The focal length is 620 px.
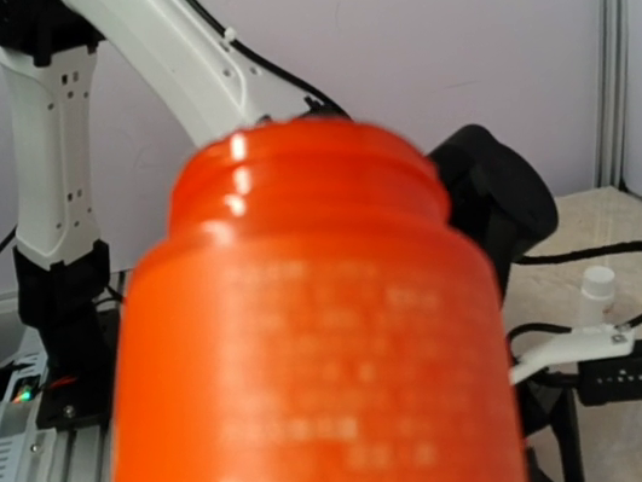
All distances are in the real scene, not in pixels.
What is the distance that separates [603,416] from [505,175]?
28.4 centimetres

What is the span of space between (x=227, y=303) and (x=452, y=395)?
0.081 ft

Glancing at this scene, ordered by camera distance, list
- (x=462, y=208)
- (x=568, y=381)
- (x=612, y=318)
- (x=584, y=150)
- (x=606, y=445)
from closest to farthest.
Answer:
(x=462, y=208) → (x=568, y=381) → (x=606, y=445) → (x=612, y=318) → (x=584, y=150)

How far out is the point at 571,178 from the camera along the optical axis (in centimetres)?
93.8

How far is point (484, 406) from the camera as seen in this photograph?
0.063m

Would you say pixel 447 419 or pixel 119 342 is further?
pixel 119 342

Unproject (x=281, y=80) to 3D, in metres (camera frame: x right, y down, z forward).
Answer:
(-0.024, -0.096, 0.360)

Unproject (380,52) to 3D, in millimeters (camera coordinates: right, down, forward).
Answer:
(78, -247, 785)

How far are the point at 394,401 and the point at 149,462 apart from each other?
2.6 cm

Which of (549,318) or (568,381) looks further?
(549,318)

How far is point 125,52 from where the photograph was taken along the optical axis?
358 millimetres

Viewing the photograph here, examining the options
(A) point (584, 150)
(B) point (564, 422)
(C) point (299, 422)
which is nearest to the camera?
(C) point (299, 422)

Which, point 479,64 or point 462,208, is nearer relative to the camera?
point 462,208

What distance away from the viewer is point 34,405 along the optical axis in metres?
0.557

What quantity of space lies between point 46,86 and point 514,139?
0.677 m

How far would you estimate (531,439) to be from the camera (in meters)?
0.458

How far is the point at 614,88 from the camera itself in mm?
871

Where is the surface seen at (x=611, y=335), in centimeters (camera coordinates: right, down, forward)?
(14.5, 4.7, 29.0)

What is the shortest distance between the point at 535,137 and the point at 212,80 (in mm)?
679

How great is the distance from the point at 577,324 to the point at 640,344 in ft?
1.063

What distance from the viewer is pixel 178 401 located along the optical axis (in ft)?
0.199

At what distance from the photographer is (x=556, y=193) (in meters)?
0.944

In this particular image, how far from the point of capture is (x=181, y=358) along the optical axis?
62 millimetres
